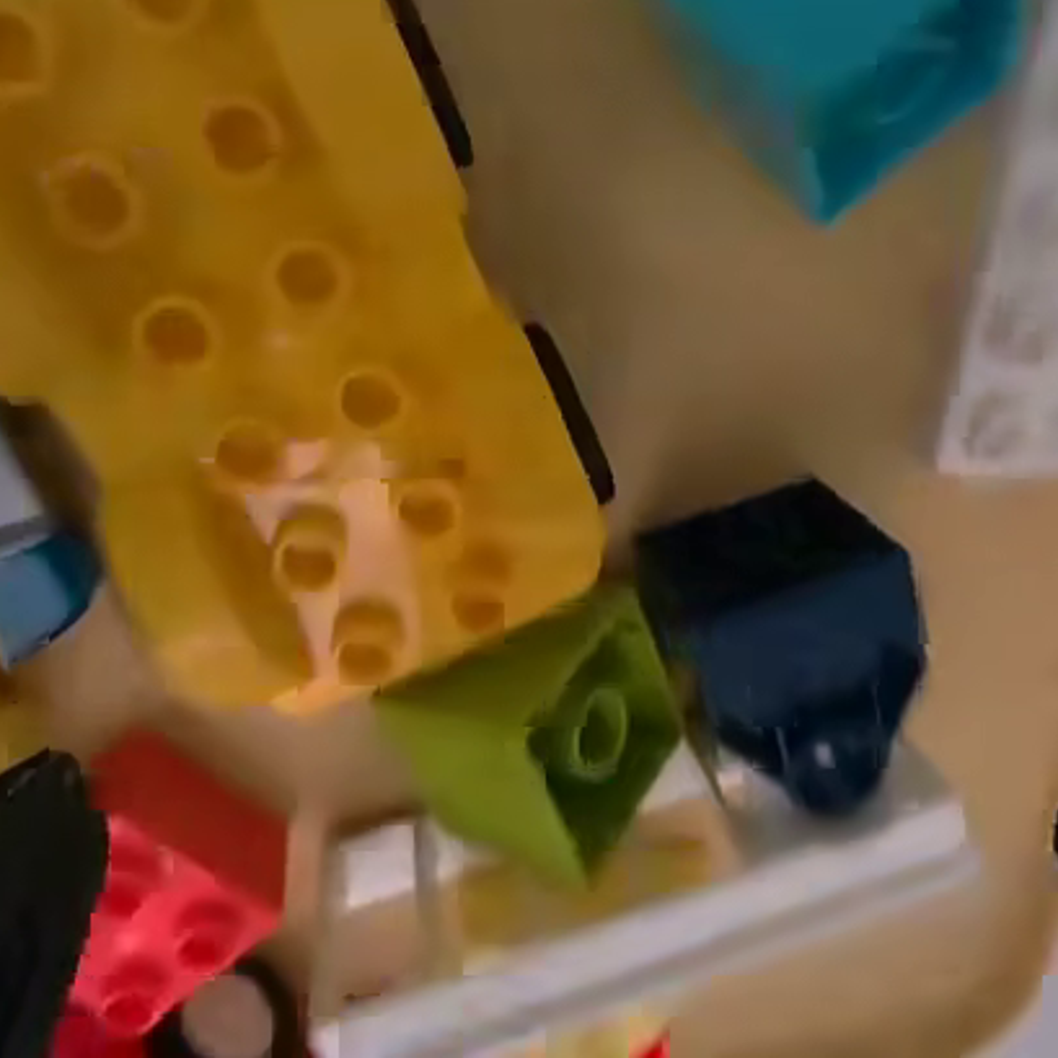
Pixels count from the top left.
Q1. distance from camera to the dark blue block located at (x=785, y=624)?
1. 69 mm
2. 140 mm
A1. 2

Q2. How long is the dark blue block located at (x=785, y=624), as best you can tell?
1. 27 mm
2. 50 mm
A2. 2

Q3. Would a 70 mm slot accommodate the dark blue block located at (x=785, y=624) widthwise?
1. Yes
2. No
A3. 1

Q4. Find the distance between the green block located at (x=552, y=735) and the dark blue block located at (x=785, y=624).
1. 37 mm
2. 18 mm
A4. 1

